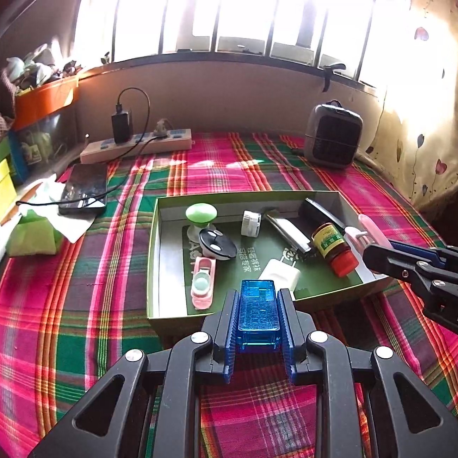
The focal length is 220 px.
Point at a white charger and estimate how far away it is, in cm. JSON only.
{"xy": [279, 275], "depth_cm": 19.1}
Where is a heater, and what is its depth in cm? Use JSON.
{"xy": [332, 139], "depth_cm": 39.2}
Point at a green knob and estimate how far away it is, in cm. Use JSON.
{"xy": [201, 215], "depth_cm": 21.9}
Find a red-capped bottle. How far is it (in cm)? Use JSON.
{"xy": [334, 247], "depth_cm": 21.7}
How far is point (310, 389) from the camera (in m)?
0.14
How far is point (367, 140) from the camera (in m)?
0.58
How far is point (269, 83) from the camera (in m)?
0.46
